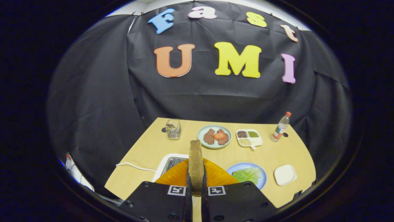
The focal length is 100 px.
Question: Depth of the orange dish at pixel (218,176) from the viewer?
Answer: 0.082 m

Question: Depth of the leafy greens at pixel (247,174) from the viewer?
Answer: 0.298 m

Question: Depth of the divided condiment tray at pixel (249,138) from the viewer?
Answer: 0.536 m

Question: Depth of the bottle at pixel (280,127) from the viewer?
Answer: 0.432 m

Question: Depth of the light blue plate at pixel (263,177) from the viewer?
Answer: 0.270 m

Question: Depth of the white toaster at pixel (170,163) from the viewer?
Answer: 0.265 m

